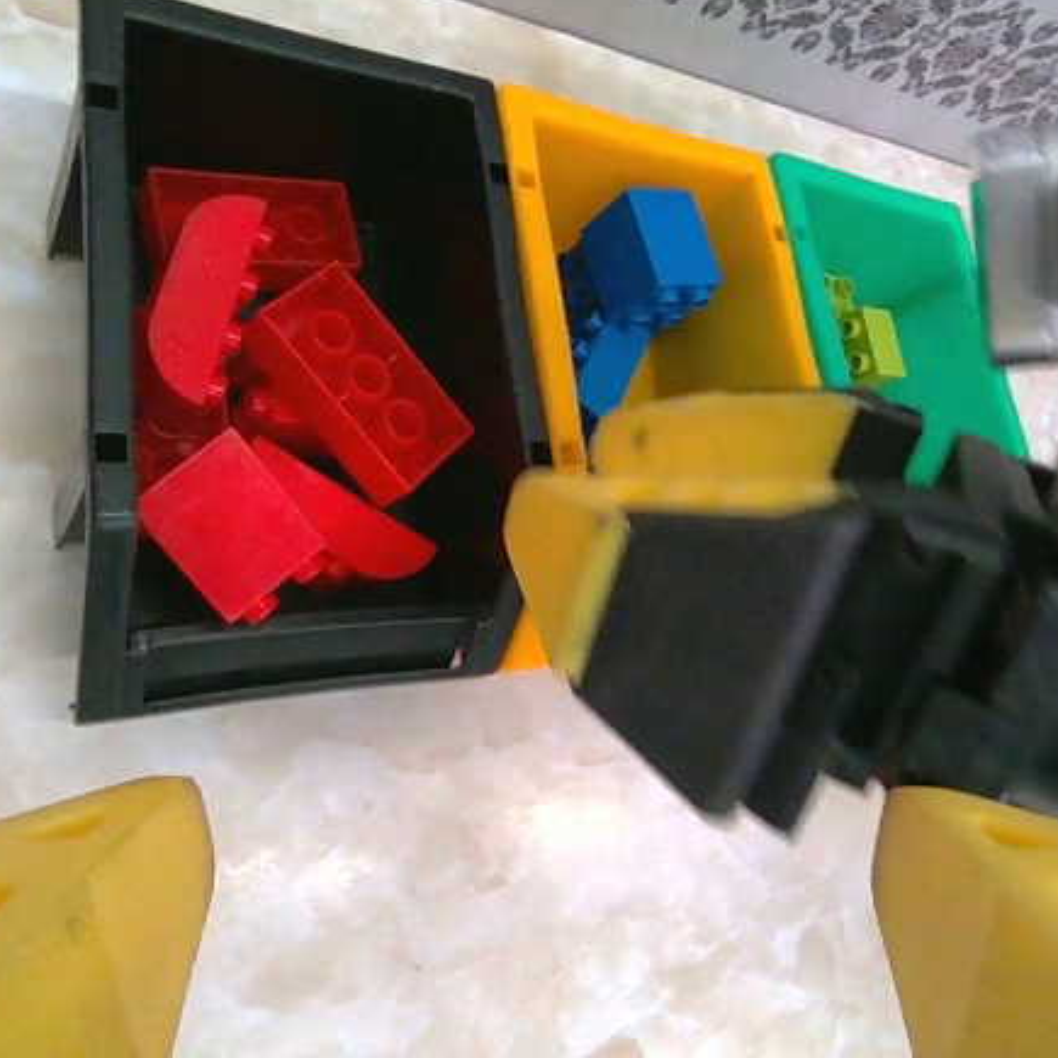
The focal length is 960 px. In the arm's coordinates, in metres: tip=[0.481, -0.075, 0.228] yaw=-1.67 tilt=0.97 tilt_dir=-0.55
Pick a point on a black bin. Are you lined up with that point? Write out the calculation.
Black bin: at (297, 653)
Where the gripper would land, going straight down: (123, 850)
Offset right in the image ≈ 0.030 m
Offset up in the image ≈ 0.050 m
Image right, in the arm's axes = (cos(yaw), sin(yaw)) = (cos(-1.67), sin(-1.67)) = (-0.099, -0.995)
Image up, in the arm's axes = (-sin(yaw), cos(yaw)) = (0.995, -0.099)
Move = offset right · image right + offset up · image up = 0.030 · (-0.099, -0.995) + 0.050 · (0.995, -0.099) = (0.047, -0.035) m
Target = tip + move = (0.481, -0.075) + (0.047, -0.035) = (0.528, -0.110) m
Distance to move = √(0.047² + (-0.035)²) = 0.059 m
Lined up (within 0.02 m)? 0.059 ≥ 0.02, so no
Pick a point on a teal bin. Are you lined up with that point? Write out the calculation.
Teal bin: at (857, 181)
Where the gripper would land, going straight down: (123, 850)
Offset right in the image ≈ 0.226 m
Offset up in the image ≈ 0.258 m
Image right, in the arm's axes = (cos(yaw), sin(yaw)) = (cos(-1.67), sin(-1.67)) = (-0.099, -0.995)
Image up, in the arm's axes = (-sin(yaw), cos(yaw)) = (0.995, -0.099)
Move = offset right · image right + offset up · image up = 0.226 · (-0.099, -0.995) + 0.258 · (0.995, -0.099) = (0.234, -0.250) m
Target = tip + move = (0.481, -0.075) + (0.234, -0.250) = (0.715, -0.325) m
Distance to move = √(0.234² + (-0.250)²) = 0.342 m
Lined up (within 0.02 m)? 0.342 ≥ 0.02, so no
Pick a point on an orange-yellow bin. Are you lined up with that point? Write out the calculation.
Orange-yellow bin: at (531, 164)
Where the gripper would land, going straight down: (123, 850)
Offset right in the image ≈ 0.073 m
Offset up in the image ≈ 0.199 m
Image right, in the arm's axes = (cos(yaw), sin(yaw)) = (cos(-1.67), sin(-1.67)) = (-0.099, -0.995)
Image up, in the arm's axes = (-sin(yaw), cos(yaw)) = (0.995, -0.099)
Move = offset right · image right + offset up · image up = 0.073 · (-0.099, -0.995) + 0.199 · (0.995, -0.099) = (0.191, -0.092) m
Target = tip + move = (0.481, -0.075) + (0.191, -0.092) = (0.672, -0.167) m
Distance to move = √(0.191² + (-0.092)²) = 0.212 m
Lined up (within 0.02 m)? 0.212 ≥ 0.02, so no
